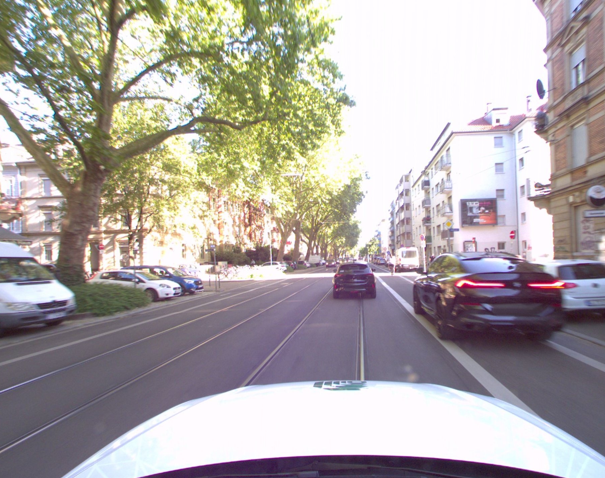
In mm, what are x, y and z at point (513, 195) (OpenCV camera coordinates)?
(21885, -4407, 31821)

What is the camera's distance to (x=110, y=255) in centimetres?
3566

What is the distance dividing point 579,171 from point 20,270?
2208 cm

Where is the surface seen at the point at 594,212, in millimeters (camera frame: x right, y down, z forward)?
(11870, -1079, 12113)

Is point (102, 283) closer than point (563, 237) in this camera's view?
Yes

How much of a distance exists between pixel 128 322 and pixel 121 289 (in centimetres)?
439

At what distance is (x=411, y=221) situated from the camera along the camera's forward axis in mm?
61244

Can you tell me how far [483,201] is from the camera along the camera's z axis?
3193cm

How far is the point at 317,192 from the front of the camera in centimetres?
4064

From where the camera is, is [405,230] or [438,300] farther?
[405,230]

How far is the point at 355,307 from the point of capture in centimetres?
1015

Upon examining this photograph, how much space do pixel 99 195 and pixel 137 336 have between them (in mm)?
8241

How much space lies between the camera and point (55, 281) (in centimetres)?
1014

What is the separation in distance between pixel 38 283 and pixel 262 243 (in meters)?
64.1

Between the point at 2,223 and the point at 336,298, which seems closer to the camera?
the point at 336,298

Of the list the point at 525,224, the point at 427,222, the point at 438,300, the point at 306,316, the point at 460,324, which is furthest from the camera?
the point at 427,222

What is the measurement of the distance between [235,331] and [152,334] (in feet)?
6.00

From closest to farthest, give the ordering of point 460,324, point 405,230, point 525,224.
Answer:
point 460,324, point 525,224, point 405,230

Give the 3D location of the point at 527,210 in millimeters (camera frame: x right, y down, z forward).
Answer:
(21928, -2784, 29645)

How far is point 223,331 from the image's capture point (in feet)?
24.4

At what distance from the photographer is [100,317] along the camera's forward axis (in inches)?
452

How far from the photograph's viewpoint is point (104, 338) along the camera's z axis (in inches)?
299

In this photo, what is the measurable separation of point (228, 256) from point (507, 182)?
36539 millimetres
